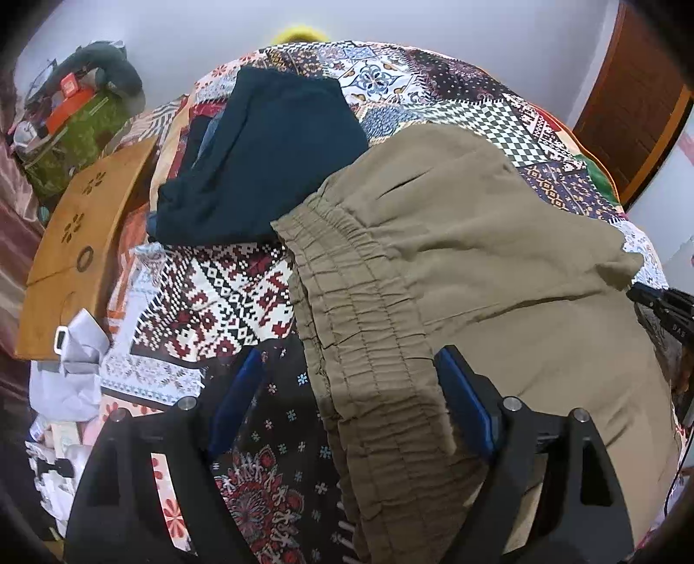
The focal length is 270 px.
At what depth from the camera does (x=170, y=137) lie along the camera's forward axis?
39.5 cm

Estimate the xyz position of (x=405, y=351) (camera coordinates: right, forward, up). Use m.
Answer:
(0.025, 0.110, -0.031)

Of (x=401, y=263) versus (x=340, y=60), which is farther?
(x=340, y=60)

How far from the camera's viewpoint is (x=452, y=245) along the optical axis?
140 mm

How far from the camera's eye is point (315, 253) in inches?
6.32

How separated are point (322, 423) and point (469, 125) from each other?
0.509 m

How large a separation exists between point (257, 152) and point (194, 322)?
0.206 m

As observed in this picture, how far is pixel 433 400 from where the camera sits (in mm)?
93

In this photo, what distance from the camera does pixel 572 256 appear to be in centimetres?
13.4

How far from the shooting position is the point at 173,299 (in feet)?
0.799

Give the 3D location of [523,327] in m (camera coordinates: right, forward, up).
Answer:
(0.094, 0.119, -0.026)

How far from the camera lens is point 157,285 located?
9.89 inches

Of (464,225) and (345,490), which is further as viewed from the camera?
(464,225)

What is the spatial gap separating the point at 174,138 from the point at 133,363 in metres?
0.421

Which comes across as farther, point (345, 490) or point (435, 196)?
point (435, 196)

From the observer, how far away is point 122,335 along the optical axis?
0.200m

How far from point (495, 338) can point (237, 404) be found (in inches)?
4.64

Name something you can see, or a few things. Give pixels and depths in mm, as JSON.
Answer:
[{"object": "khaki pants", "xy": [455, 260], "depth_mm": 137}, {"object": "elastic waistband", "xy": [347, 312], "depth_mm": 128}, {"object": "patchwork quilt", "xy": [225, 295], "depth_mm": 255}, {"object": "folded navy garment", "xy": [269, 160], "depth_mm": 277}]
